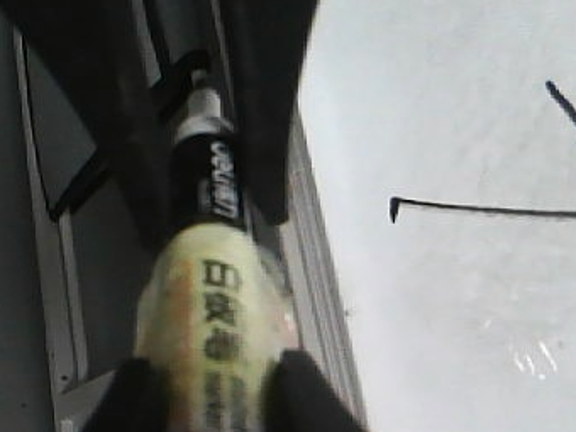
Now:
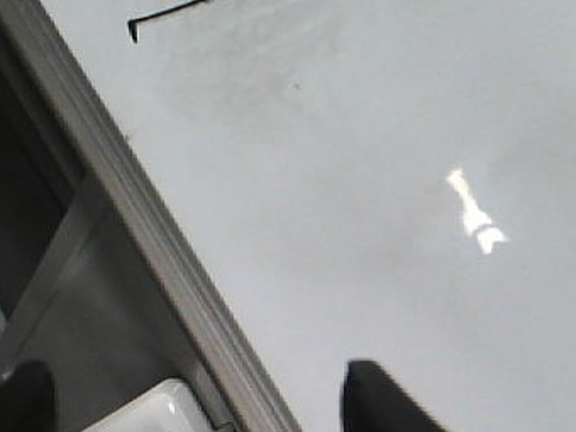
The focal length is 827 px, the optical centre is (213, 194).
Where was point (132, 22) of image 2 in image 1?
[397, 201]
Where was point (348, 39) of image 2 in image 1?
out of view
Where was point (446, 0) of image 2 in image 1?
out of view
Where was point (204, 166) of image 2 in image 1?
[422, 380]
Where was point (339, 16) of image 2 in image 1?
out of view
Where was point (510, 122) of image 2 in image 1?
out of view
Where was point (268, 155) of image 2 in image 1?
[501, 401]
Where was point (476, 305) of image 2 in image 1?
out of view
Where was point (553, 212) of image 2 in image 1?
out of view
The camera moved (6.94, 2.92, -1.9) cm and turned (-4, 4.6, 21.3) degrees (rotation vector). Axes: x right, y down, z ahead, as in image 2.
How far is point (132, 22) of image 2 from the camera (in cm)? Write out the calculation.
In image 1: (397, 201)
Lens distortion: small
Corrected for the turn = (397, 201) rotated by (4, -4.6, -21.3) degrees = (310, 90)
Shift in x = 310 - 132 = 178 px
Pixels from centre = 310 - 213 = 97 px
Depth = (focal length * move right - pixels from centre * move ahead) / shift = (827 * 6.94 - 97 * (-1.9)) / 178 = (5739.38 - (-184.3)) / 178 = 5923.68 / 178 = 33.3 cm
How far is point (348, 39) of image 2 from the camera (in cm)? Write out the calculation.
In image 1: out of view, so can't triangulate
Depth ≈ 29.9 cm
